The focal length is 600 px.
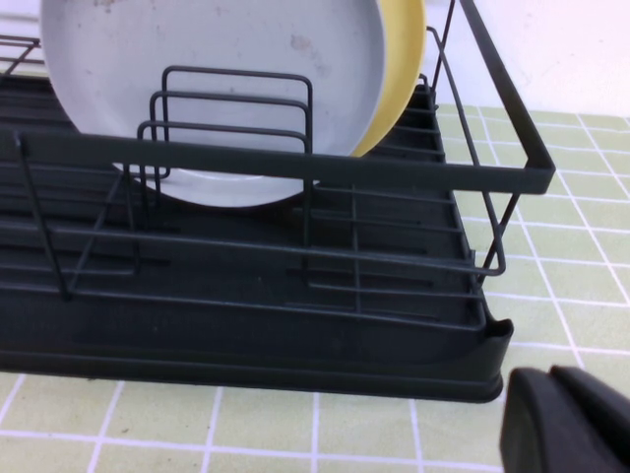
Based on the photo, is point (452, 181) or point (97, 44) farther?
point (97, 44)

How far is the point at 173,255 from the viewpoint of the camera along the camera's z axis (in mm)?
343

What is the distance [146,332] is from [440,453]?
0.501 feet

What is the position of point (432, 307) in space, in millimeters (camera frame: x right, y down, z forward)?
(66, 32, 329)

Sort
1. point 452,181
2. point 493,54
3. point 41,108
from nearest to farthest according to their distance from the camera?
point 452,181, point 493,54, point 41,108

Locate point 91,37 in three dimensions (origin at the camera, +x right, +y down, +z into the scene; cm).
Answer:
(-12.1, -11.5, 32.7)

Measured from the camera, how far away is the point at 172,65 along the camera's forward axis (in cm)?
33.6

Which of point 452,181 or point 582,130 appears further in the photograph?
point 582,130

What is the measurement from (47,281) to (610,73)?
47.0 cm

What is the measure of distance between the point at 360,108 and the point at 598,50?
0.895 feet

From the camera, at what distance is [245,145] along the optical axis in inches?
14.25

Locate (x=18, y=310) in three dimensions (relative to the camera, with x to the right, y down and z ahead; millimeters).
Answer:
(-148, 31, 302)

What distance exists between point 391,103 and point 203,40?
0.370ft

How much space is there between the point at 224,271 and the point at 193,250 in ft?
0.081

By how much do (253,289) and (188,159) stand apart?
11.9 centimetres

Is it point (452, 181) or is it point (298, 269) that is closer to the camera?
point (452, 181)

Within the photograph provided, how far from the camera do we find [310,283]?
0.335 m

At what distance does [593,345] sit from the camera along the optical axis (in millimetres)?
335

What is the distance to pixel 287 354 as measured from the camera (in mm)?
297

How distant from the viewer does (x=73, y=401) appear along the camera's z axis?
274mm

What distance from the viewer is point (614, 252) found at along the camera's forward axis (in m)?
0.398

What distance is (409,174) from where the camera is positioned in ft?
0.743

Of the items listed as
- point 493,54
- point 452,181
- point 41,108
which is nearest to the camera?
point 452,181
